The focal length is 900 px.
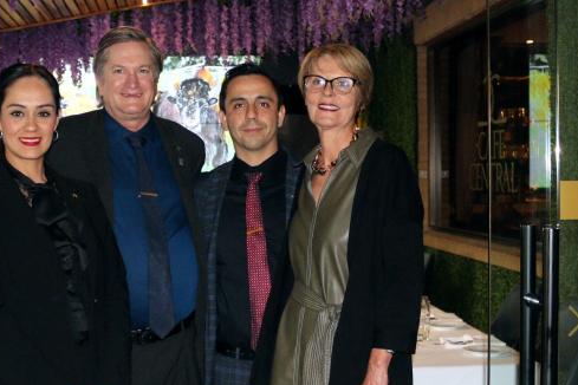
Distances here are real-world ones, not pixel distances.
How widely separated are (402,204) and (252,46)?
253 inches

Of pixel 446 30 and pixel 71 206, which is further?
pixel 446 30

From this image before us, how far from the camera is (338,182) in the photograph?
227 cm

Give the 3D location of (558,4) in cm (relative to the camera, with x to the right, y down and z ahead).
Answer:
(53, -37, 189)

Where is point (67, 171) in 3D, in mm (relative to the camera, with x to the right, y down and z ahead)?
(-608, -58, 2429)

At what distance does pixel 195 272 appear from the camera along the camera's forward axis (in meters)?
2.43

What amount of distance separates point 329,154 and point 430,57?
181 inches

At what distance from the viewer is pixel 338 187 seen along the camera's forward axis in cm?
227

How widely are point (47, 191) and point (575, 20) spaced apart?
1254 mm

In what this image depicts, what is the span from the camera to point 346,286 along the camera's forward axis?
2.20 m

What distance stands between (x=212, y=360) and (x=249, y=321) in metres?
0.17

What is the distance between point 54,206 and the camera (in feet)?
7.17

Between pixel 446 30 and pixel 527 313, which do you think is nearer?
pixel 527 313

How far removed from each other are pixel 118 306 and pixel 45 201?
1.05 feet

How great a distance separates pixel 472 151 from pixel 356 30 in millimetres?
2370

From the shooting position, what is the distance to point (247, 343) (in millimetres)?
2434

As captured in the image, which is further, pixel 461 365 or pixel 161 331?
pixel 461 365

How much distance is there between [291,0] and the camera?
7.76m

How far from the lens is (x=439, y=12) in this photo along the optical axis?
20.9 ft

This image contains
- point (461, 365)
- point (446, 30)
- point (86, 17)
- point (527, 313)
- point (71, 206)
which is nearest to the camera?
point (527, 313)

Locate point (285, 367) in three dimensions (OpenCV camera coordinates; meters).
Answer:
(-0.01, 0.44, 2.25)

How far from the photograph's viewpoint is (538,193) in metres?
1.88

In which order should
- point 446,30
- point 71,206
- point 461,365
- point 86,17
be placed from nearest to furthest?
1. point 71,206
2. point 461,365
3. point 446,30
4. point 86,17
